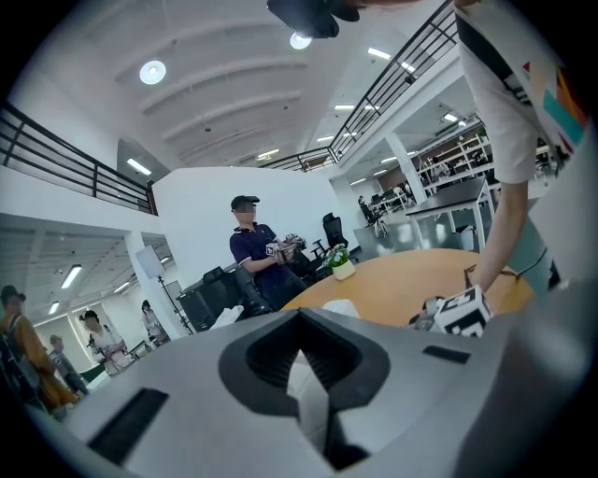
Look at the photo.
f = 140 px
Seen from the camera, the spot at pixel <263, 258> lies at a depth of 1.03 metres.
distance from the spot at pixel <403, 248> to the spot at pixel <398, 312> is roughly 2.95 metres
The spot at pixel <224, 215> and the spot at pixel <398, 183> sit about 8.40 metres from each other.
